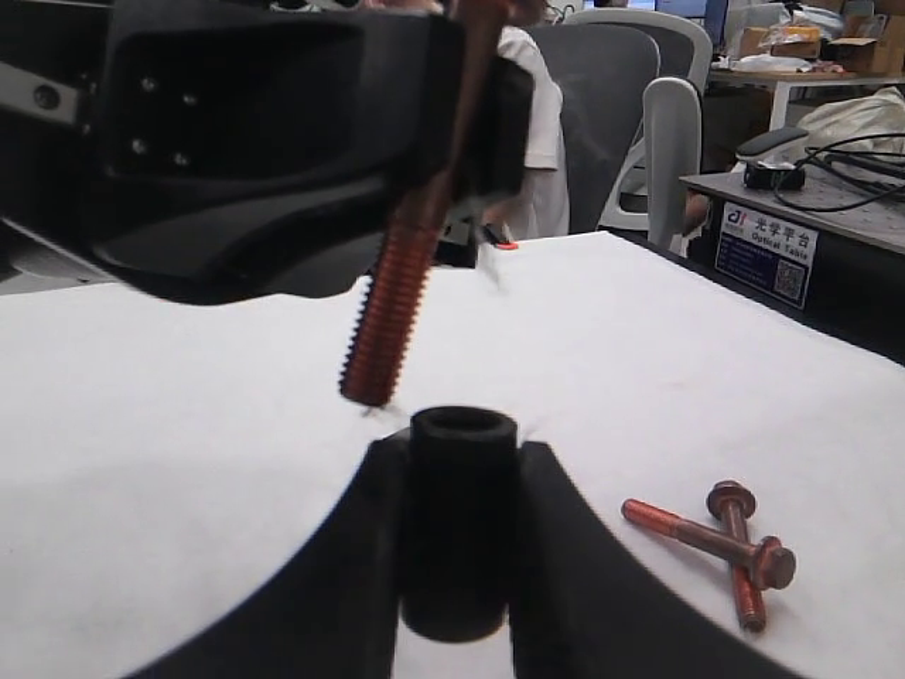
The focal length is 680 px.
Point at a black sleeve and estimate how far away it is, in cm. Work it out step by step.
Position in the image: (463, 538)
Edge pixels: (455, 643), (463, 407)
Span in the image = √((463 - 455)² + (643 - 407)²) = 236 px
True span ≈ 3.6 cm
Distance = focal length × true span / span in the image = 680 × 3.6 / 236 = 10.4 cm
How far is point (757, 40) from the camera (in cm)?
335.9
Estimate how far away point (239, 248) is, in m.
0.132
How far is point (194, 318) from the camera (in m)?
0.520
